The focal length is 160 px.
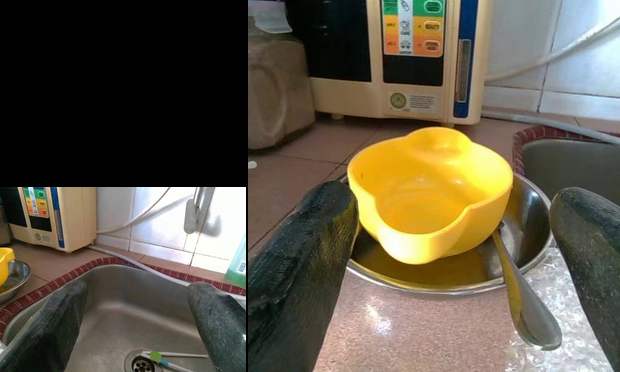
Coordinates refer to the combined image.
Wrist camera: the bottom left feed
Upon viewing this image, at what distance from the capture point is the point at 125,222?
465mm

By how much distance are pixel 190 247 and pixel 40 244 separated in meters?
0.410

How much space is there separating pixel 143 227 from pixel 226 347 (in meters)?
0.424

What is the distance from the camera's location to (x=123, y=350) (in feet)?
1.197

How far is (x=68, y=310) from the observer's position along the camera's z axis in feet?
0.227

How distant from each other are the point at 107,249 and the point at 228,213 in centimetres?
33.1

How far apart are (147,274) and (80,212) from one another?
235 mm

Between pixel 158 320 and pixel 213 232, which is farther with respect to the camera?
pixel 158 320

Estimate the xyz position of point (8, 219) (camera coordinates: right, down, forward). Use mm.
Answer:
(-325, -161, 431)

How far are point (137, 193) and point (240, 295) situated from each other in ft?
1.162

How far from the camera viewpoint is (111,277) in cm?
43.3

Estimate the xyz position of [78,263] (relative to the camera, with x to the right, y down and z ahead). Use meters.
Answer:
(-0.114, -0.033, 0.387)

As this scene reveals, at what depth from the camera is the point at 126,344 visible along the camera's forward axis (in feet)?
1.245

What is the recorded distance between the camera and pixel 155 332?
41.2 centimetres

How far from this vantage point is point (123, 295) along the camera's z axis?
17.89 inches

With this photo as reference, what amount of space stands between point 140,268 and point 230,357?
13.59 inches

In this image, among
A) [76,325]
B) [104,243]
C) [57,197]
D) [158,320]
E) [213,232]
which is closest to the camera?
[76,325]

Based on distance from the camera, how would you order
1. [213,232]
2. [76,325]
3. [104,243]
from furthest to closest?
[104,243] > [213,232] > [76,325]

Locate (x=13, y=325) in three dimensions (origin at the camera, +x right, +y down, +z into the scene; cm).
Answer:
(-16.5, 7.3, 22.9)

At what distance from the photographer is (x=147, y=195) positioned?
412 millimetres

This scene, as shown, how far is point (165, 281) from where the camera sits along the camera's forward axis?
378 mm

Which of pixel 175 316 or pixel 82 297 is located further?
pixel 175 316

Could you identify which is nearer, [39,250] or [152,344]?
[152,344]
